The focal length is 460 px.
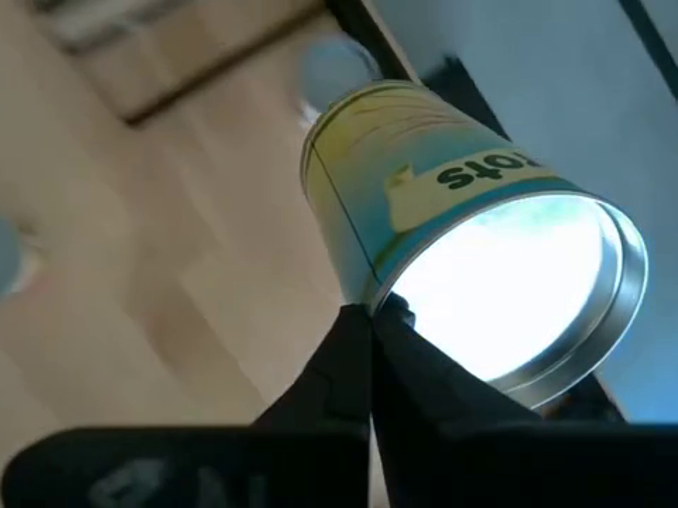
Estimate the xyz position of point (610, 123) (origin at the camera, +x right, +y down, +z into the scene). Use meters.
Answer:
(0.874, -0.422, 1.495)

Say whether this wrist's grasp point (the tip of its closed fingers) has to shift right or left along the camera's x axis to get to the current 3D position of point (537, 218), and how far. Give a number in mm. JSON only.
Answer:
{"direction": "right", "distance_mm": 49}

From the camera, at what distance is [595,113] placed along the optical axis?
4.857ft

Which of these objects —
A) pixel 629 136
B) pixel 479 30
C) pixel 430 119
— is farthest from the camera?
pixel 629 136

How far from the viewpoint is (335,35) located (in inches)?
15.74

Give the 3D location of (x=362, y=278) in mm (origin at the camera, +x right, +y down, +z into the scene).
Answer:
(5, 6, 106)

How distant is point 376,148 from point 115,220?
0.989ft

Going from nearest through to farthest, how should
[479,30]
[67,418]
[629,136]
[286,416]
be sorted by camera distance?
[286,416] → [67,418] → [479,30] → [629,136]

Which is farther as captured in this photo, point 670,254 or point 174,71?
point 670,254

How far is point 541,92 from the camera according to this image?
143.1 centimetres

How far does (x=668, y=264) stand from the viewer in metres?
1.557

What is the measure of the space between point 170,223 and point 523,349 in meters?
0.303

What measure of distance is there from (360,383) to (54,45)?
408 millimetres

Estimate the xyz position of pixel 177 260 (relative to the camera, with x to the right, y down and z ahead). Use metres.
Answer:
(-0.135, 0.005, 0.370)

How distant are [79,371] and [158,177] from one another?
0.559ft

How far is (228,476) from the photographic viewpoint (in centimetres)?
3.3

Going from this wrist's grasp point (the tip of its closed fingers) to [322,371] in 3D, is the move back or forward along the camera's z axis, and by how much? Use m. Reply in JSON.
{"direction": "back", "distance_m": 0.040}

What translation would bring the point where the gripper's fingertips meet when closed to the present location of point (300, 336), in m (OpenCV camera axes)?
(-0.039, 0.054, 0.285)

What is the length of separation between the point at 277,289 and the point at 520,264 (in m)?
0.280

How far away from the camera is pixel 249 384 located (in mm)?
385

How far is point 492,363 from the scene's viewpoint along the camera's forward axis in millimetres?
145

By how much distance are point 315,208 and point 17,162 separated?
0.321 m

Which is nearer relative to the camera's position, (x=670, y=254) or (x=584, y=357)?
(x=584, y=357)

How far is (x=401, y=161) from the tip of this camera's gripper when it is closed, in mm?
43

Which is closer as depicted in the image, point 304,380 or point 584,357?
point 304,380

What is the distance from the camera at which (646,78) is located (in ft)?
5.014

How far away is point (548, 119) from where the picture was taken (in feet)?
4.718
